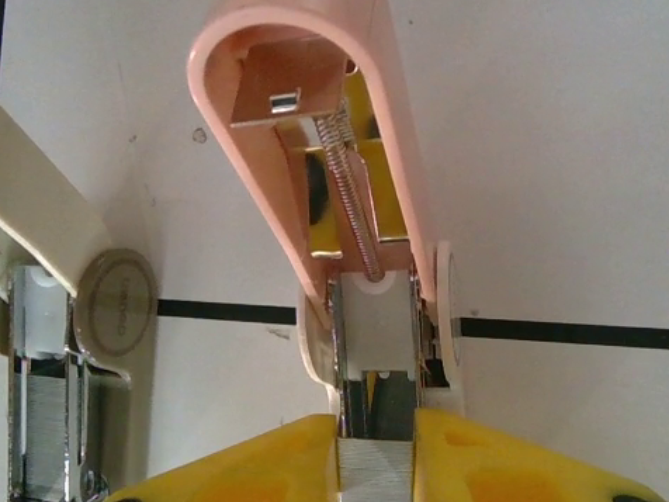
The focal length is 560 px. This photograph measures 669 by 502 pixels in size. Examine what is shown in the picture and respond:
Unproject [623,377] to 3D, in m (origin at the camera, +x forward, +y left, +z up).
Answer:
(0.107, -0.057, -0.025)

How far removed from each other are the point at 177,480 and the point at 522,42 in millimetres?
104

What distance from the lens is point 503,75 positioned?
116mm

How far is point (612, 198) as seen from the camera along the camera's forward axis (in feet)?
0.358

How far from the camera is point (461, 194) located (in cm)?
11.7

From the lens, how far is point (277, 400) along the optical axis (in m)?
0.126

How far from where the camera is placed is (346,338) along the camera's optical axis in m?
0.097

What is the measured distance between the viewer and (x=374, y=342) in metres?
0.096

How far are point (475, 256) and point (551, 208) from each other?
0.018 m

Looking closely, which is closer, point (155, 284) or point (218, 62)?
point (218, 62)

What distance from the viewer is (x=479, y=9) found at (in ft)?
0.386

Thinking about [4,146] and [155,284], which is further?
[155,284]

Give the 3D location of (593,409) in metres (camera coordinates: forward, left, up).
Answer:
(0.108, -0.052, -0.032)

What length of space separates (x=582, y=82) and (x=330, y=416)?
0.084m

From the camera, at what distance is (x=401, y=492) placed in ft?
0.314

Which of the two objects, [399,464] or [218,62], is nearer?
[218,62]

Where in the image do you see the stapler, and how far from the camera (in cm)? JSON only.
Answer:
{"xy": [370, 311], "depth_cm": 9.6}

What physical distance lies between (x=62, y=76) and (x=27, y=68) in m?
0.012
